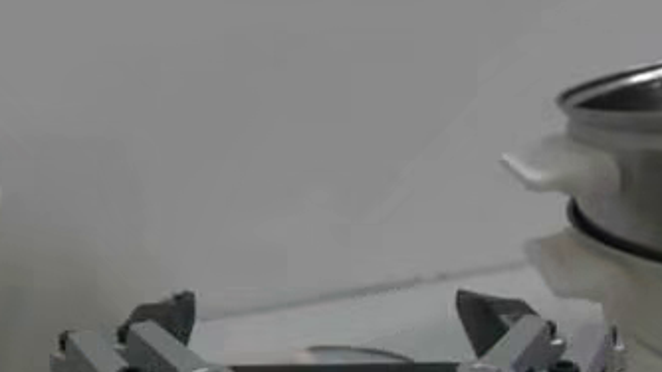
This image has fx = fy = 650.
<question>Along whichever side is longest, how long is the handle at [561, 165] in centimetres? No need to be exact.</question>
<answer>6 centimetres.</answer>
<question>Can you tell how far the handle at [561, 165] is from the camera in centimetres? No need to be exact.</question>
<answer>34 centimetres.</answer>
